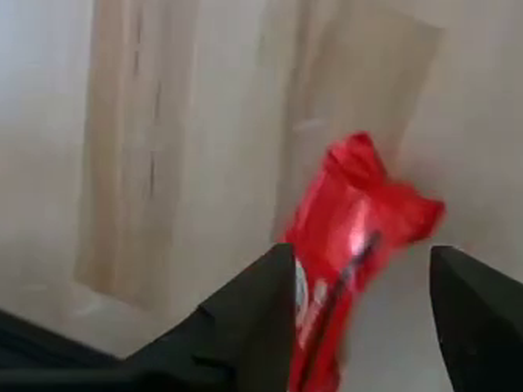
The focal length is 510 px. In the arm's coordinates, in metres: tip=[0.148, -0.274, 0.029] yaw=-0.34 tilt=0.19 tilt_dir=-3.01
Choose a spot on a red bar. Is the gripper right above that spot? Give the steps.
Red bar: at (346, 260)
Going straight down, the gripper lands at: (371, 225)
Offset right in the image ≈ -0.006 m
Offset up in the image ≈ -0.010 m
Image right, in the arm's axes = (cos(yaw), sin(yaw)) = (cos(-0.34), sin(-0.34)) = (0.943, -0.333)
Image up, in the arm's axes = (-sin(yaw), cos(yaw)) = (0.333, 0.943)
Move = offset right * image right + offset up * image up = -0.006 * (0.943, -0.333) + (-0.010) * (0.333, 0.943) = (-0.009, -0.007) m
Target = tip + move = (0.148, -0.274) + (-0.009, -0.007) = (0.139, -0.281) m
Length of the move = sqrt((-0.009)^2 + (-0.007)^2) = 0.011 m
Lined up (within 0.02 m)? 0.011 < 0.02, so yes
